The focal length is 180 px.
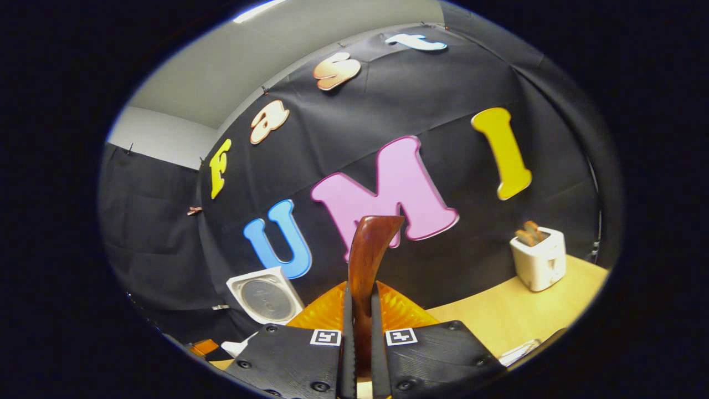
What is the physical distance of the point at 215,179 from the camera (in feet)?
2.46

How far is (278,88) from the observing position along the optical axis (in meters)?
0.68

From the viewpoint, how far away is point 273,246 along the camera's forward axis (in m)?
0.60

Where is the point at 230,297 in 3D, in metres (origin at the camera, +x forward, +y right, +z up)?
(0.650, -0.692, -0.572)

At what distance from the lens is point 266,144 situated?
0.64m

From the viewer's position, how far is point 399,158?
1.542 ft

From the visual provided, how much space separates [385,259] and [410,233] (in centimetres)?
12.1

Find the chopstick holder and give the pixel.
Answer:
[538, 259]

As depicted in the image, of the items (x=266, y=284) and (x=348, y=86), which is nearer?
(x=266, y=284)

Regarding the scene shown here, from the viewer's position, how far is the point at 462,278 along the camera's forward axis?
46.0 centimetres

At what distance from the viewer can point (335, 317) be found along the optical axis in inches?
3.21

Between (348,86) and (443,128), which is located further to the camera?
(348,86)

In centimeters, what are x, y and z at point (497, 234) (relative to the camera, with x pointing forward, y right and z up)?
(41.3, 42.2, -10.1)

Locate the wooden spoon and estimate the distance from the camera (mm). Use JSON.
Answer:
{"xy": [368, 261], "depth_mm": 107}

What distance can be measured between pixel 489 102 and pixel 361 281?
63.5cm

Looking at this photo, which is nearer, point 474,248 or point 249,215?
point 474,248

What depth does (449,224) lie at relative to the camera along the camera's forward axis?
44.7 centimetres

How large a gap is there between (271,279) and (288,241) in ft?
0.57

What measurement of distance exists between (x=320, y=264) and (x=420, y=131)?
1.859 ft
